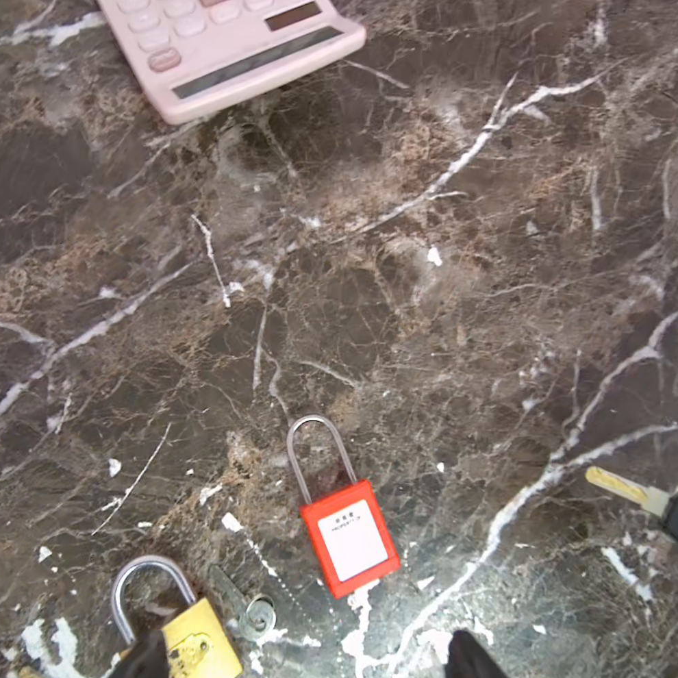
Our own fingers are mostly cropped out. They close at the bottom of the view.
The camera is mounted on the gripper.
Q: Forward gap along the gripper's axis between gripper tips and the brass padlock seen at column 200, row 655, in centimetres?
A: 8.6
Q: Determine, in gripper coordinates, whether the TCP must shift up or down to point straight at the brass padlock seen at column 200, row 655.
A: down
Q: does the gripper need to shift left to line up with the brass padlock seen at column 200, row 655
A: yep
